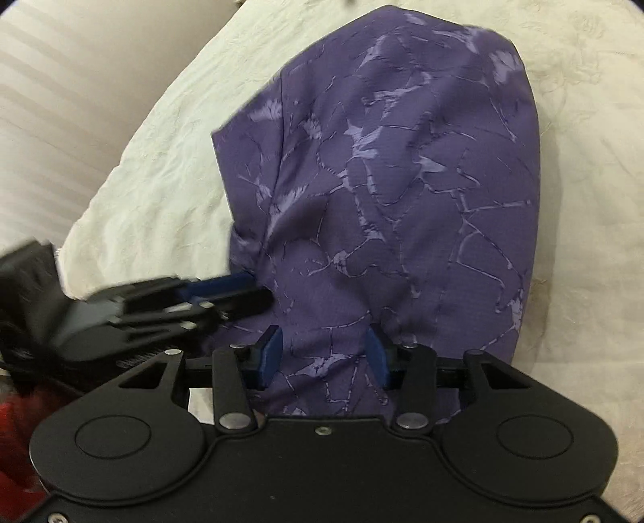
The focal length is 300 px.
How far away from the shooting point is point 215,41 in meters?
0.610

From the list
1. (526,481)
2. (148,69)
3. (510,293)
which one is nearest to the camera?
(526,481)

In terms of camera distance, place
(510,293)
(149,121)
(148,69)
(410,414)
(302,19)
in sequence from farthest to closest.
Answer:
(148,69) → (149,121) → (302,19) → (510,293) → (410,414)

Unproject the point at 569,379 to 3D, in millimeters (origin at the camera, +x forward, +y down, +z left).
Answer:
(124, 64, -145)

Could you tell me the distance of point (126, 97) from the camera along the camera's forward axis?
1005mm

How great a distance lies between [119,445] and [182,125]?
0.556 m

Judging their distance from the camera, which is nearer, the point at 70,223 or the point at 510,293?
the point at 510,293

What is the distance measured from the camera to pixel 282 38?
385 millimetres

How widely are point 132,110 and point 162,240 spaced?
4.061 ft

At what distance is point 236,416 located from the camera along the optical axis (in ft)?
0.198

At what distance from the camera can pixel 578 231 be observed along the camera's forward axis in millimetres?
131

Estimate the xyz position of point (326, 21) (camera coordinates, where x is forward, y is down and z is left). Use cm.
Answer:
(33.7, -37.7, -0.3)

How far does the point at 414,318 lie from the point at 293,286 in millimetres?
86

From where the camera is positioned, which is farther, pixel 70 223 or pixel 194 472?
pixel 70 223

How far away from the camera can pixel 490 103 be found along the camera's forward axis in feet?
0.441

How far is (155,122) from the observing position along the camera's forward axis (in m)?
0.543

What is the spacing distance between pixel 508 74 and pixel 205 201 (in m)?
0.323

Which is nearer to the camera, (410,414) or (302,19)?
(410,414)

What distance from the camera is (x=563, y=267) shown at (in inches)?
5.34

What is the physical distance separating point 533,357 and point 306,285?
0.500 ft

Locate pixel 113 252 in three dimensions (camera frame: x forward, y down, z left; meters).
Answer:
(0.406, -0.033, 0.346)

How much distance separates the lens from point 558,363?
131mm

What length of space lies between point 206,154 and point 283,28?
0.943 ft
